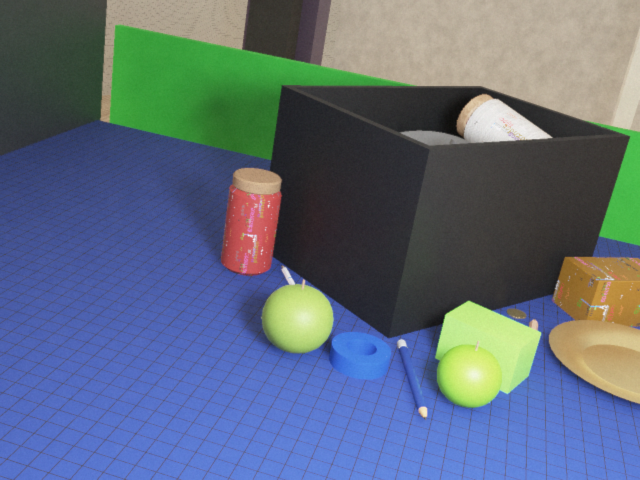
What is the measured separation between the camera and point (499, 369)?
754 mm

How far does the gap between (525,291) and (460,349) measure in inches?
11.45

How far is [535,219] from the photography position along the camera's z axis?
96.3 cm

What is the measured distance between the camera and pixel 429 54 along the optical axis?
197.01 inches

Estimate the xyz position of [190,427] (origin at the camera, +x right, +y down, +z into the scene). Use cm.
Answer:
(-11.1, 16.0, 67.1)

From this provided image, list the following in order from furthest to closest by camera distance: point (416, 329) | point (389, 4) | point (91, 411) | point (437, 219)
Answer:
point (389, 4) → point (416, 329) → point (437, 219) → point (91, 411)

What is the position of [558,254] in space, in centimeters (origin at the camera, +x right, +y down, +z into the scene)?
(31.4, 1.9, 103.1)

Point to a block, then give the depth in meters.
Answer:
[493, 337], 0.801 meters

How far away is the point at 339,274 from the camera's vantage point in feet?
3.041

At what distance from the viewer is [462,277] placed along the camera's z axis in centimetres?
91.6

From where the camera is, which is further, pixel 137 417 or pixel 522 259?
pixel 522 259

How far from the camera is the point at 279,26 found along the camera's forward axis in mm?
2991

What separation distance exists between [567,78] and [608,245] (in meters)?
3.395

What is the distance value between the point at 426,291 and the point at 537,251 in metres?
0.198

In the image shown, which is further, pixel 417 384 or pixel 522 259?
pixel 522 259

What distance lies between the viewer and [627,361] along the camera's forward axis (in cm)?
90.5

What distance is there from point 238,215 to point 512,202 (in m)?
0.323

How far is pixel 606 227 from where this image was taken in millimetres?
1403
